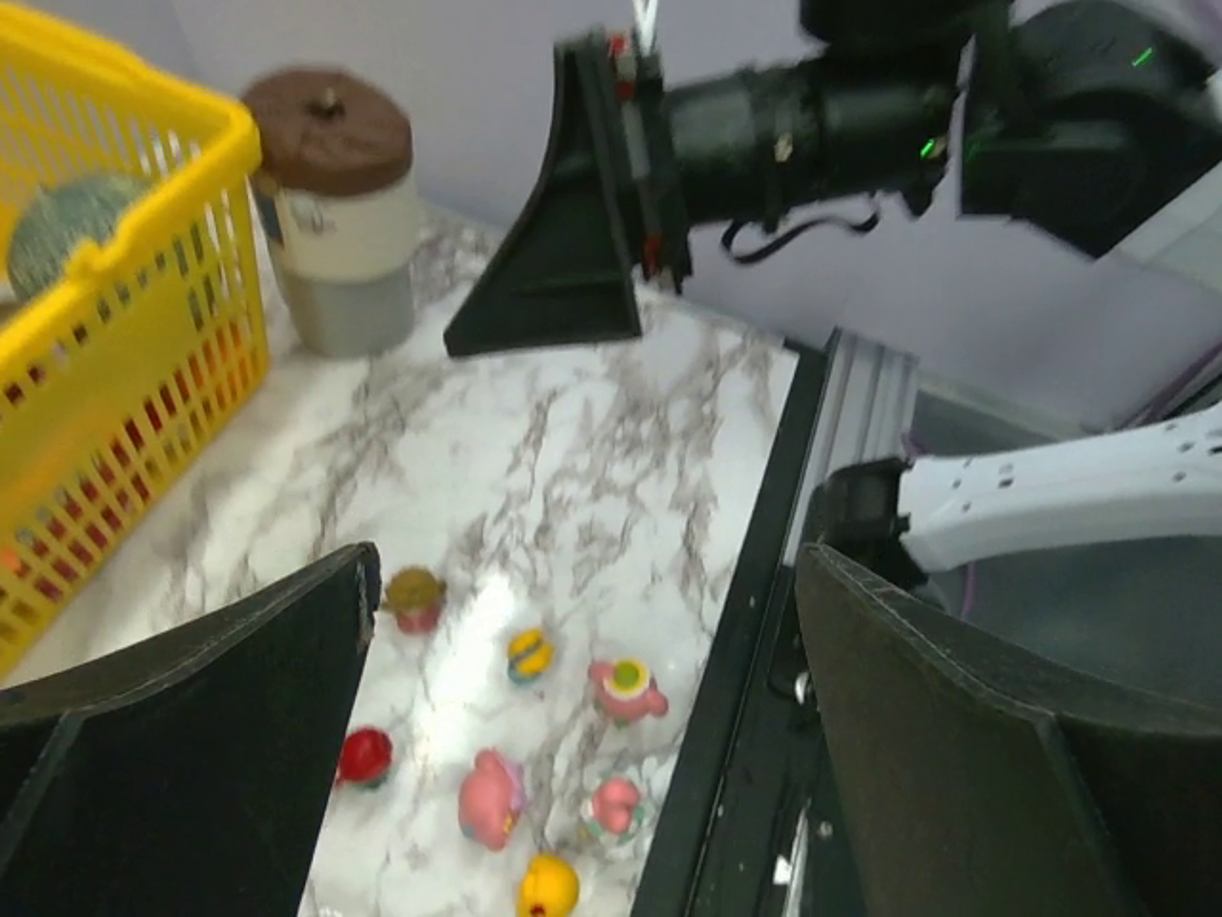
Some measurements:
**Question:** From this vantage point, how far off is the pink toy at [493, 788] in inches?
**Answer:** Approx. 18.0 inches

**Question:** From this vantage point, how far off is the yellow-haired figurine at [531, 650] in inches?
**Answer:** Approx. 20.2 inches

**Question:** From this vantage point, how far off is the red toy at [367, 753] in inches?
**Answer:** Approx. 18.2 inches

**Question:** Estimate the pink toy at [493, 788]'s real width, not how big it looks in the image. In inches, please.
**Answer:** Approx. 1.6 inches

